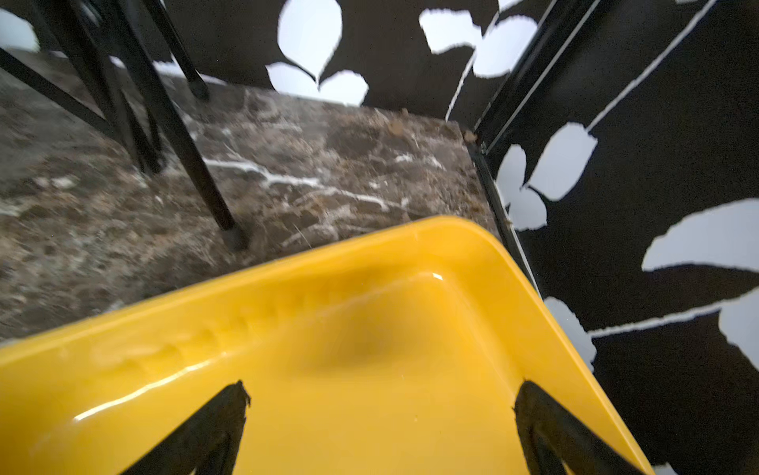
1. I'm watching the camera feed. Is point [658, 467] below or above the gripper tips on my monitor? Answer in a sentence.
Point [658, 467] appears below the gripper tips in the frame.
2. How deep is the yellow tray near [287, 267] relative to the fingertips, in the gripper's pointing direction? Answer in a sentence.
I'd say 8.2 cm.
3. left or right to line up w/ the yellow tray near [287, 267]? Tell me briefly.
Left, that's it.
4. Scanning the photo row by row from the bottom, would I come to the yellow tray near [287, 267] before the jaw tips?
No.
